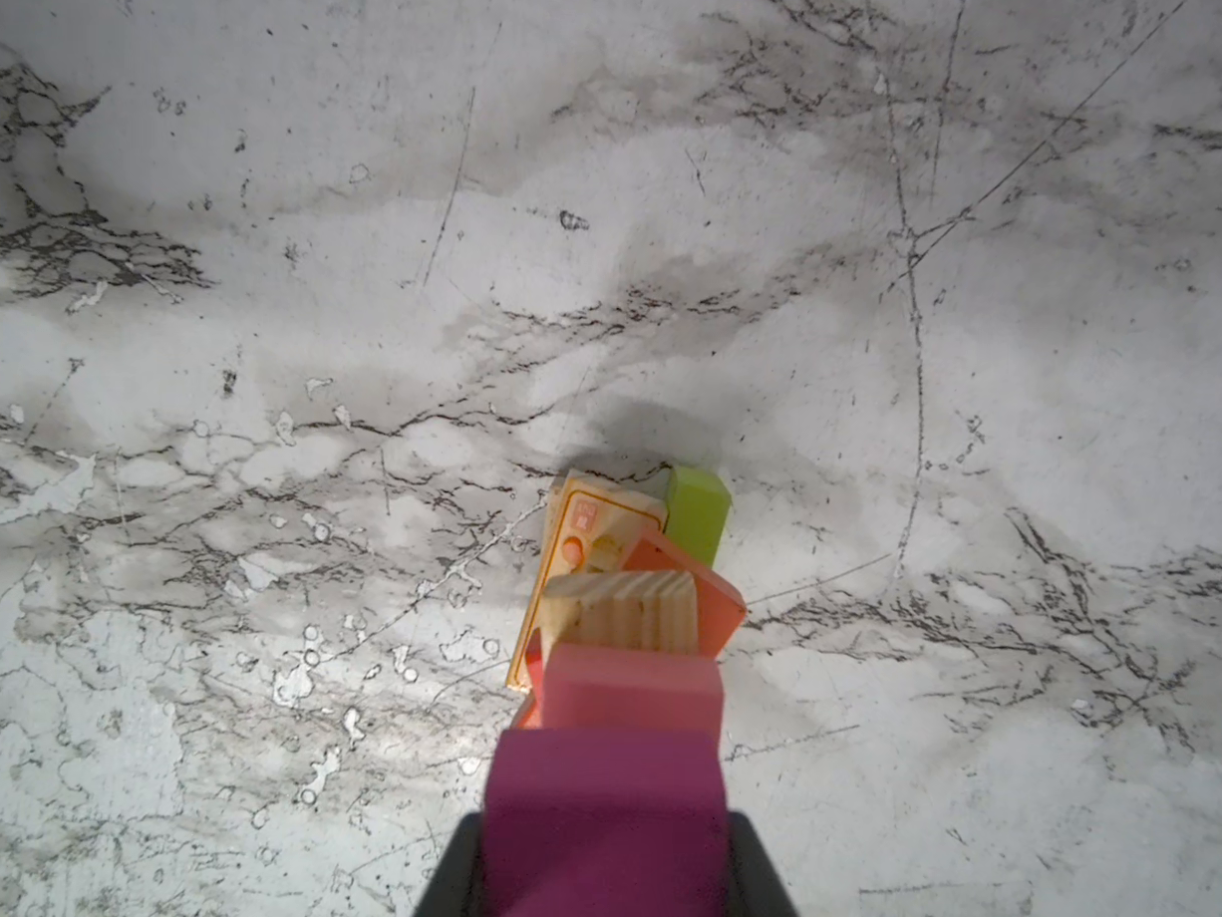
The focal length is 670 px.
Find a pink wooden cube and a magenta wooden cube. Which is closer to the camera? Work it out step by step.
Pink wooden cube: pixel (604, 688), depth ≈ 11.0 cm
Magenta wooden cube: pixel (604, 804), depth ≈ 8.3 cm
Depths: 8.3 < 11.0
Closer: magenta wooden cube
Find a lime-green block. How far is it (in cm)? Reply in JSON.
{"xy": [697, 492], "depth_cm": 17.9}
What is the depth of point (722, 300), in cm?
19.9
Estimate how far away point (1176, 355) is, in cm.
19.8
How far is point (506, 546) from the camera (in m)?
0.213
